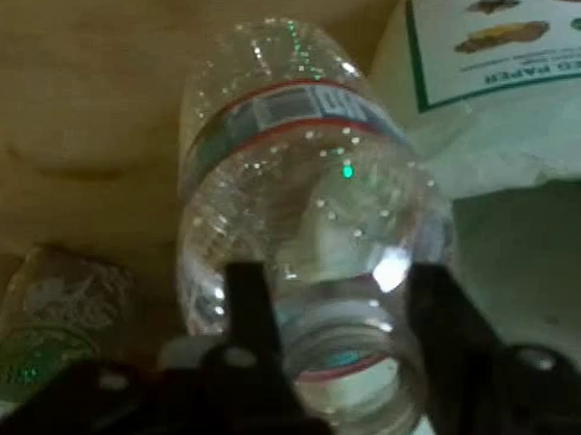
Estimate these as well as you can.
**Question:** Next, the distance between the spot at pixel column 362, row 123 and the spot at pixel column 298, row 5. In metres, please.
**Answer:** 0.307 m

**Question:** From the camera's viewpoint, is the spot at pixel column 20, row 206 closer in than the spot at pixel column 314, row 5?
**Answer:** no

**Question:** The spot at pixel column 78, row 250 and the spot at pixel column 362, row 123: which one is nearer to the camera?
**Answer:** the spot at pixel column 362, row 123

**Question:** Is it the case that the spot at pixel column 548, row 410 lies farther from the camera than the spot at pixel column 82, row 43?
**Answer:** no

**Question:** Checking: how far is the spot at pixel column 298, row 5 from my camera right now? In metres, please.
**Answer:** 0.494 m

**Question:** how far is it the spot at pixel column 78, row 250 to the spot at pixel column 82, row 43
In metres, please.
**Answer:** 0.170 m

**Question:** What distance separates the spot at pixel column 20, row 206 from the spot at pixel column 314, row 5? In metres, please.
**Answer:** 0.252 m

